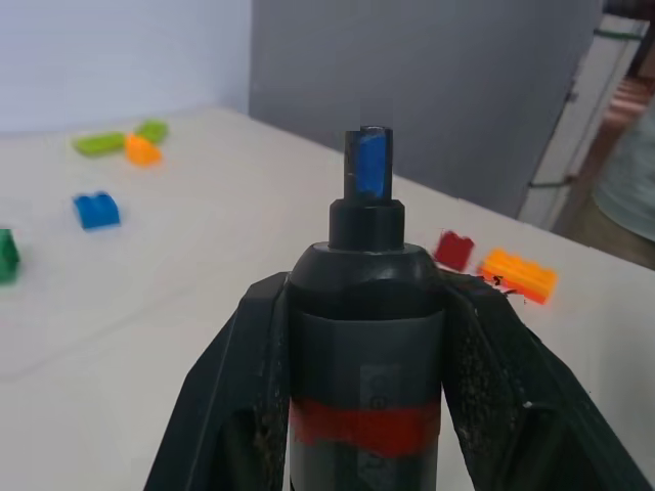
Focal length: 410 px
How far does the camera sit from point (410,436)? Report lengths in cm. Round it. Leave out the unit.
8
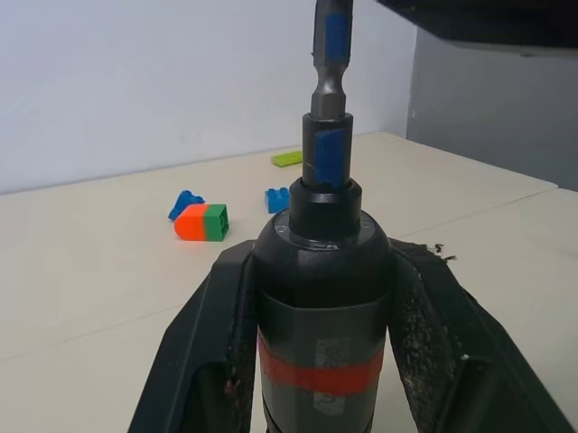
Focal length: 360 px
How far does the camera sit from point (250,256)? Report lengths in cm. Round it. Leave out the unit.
8
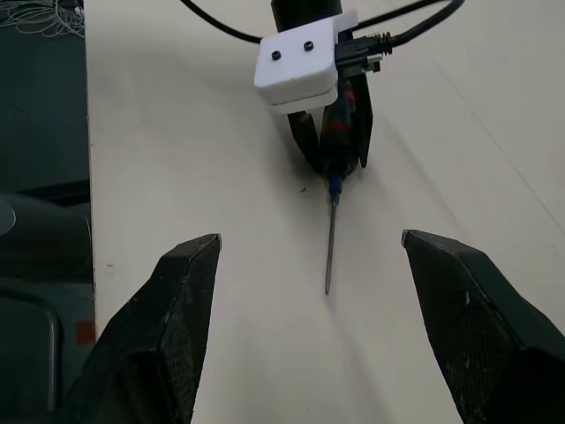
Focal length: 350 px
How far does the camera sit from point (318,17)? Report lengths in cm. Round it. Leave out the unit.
21
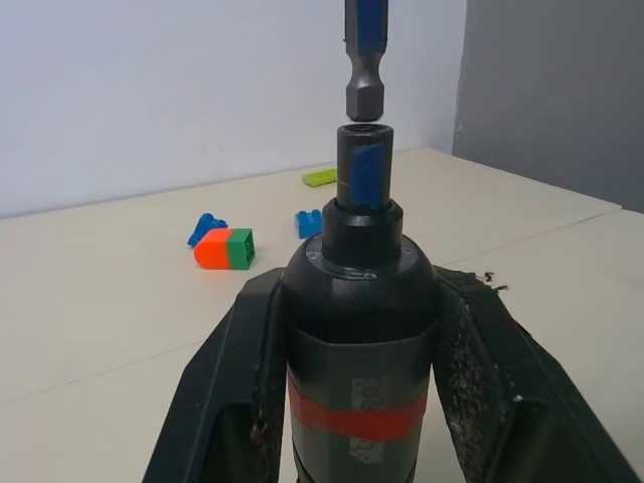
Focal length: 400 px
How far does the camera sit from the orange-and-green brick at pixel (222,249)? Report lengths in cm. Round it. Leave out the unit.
37
